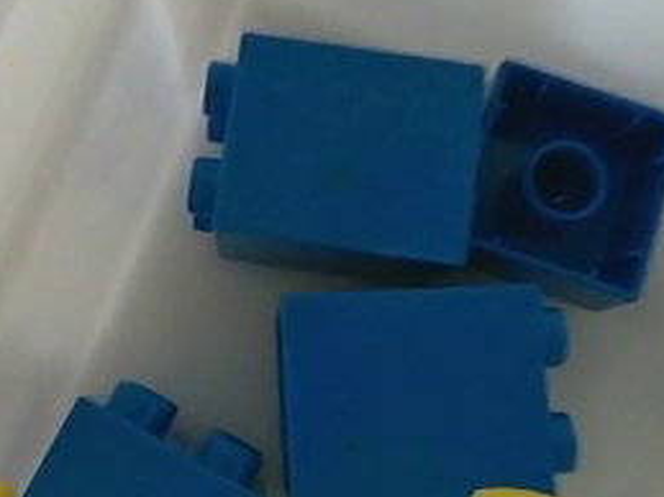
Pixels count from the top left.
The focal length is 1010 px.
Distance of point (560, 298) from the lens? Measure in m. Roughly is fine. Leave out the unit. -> 0.18
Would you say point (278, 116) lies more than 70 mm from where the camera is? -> yes
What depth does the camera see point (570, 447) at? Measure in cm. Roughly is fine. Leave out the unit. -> 15
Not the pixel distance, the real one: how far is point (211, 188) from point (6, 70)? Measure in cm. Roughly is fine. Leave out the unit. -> 5
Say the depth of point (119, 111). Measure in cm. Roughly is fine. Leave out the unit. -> 13
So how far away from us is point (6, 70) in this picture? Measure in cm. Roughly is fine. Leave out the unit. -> 11
